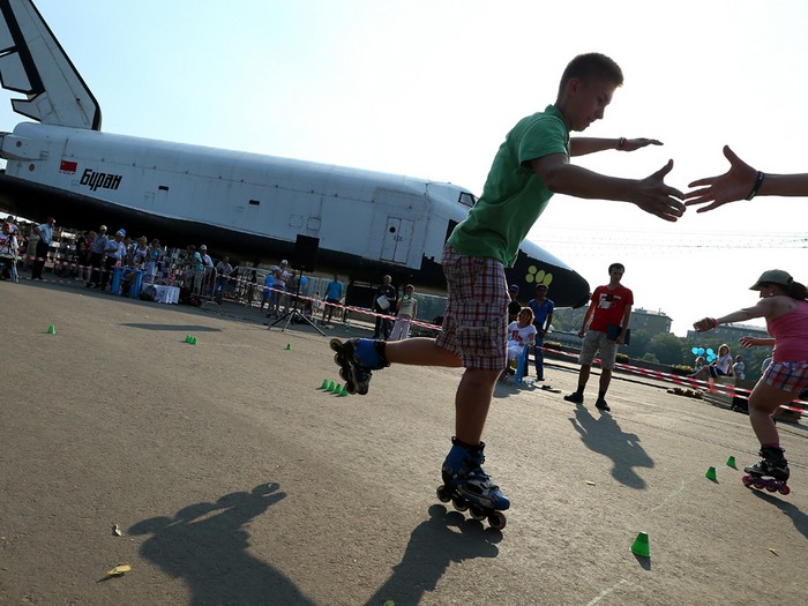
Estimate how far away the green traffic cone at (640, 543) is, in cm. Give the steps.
Edge pixels: (641, 531), (641, 557)
True span ≈ 10.8 cm
Span in pixels = 557 - 531 = 26 px
Focal length ≈ 520 px
Depth = focal length · true span / span in pixels = 520 · 10.8 / 26 = 216.0 cm
